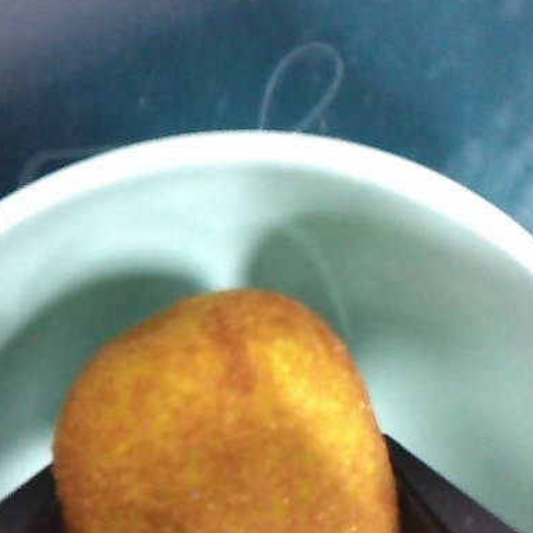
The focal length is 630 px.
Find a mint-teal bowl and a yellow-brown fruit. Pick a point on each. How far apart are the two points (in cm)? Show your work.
Mint-teal bowl: at (199, 156), depth ≈ 8.3 cm
Yellow-brown fruit: at (228, 458), depth ≈ 8.4 cm
Gap across the image ≈ 4.0 cm
Depth gap = 8.4 - 8.3 = 0.1 cm
Distance = sqrt(gap across the image^2 + depth gap^2) = sqrt(4.0^2 + 0.1^2) = 4.0 cm
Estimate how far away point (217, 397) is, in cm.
8.5
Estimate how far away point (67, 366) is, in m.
0.127
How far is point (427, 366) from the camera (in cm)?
12.4
